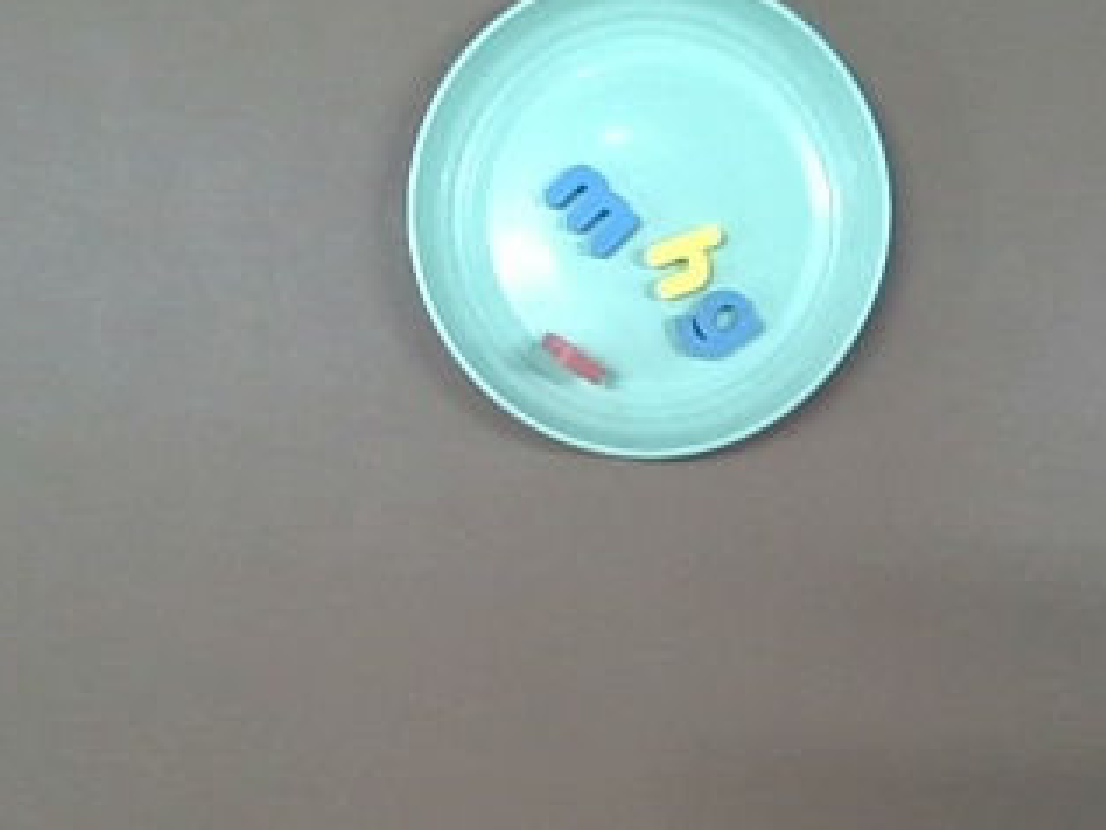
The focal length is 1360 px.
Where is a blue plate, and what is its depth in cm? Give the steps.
Pixel: (645, 106)
Opposite edges: (411, 211), (890, 211)
Size in pixels = 890 - 411 = 479 px
Actual size: about 19.9 cm
Distance from the camera = focal length * actual size / size in pixels = 1360 * 19.9 / 479 = 56.5 cm
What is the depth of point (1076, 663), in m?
0.617
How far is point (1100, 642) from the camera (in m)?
0.616
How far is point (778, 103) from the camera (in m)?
0.572
